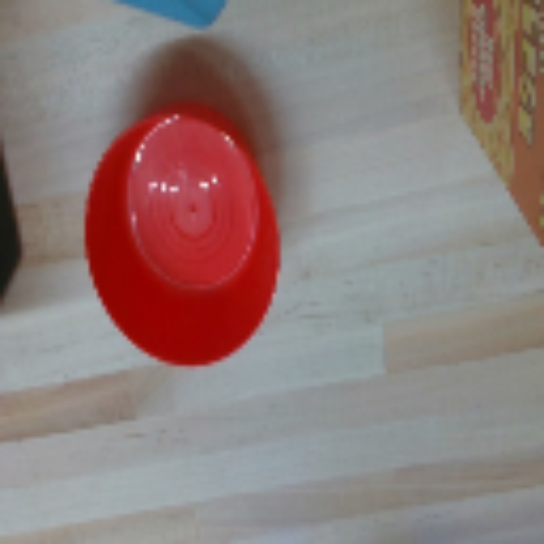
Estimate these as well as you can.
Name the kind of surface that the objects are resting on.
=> Light wood with a plank pattern
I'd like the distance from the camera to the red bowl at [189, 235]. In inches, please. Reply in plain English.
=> The camera is separated from the red bowl at [189, 235] by 14.1 inches.
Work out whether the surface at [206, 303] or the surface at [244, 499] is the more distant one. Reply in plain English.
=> Between the surface at [206, 303] and the surface at [244, 499], the one lying at greater depth is the surface at [244, 499].
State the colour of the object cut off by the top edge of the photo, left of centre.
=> Blue
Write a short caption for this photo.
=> Upside-down red cup on a wooden surface
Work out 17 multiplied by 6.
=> 102
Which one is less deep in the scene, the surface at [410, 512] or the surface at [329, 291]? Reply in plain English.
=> The surface at [410, 512] and the surface at [329, 291] differ in depth, and the closer of them is the surface at [329, 291].
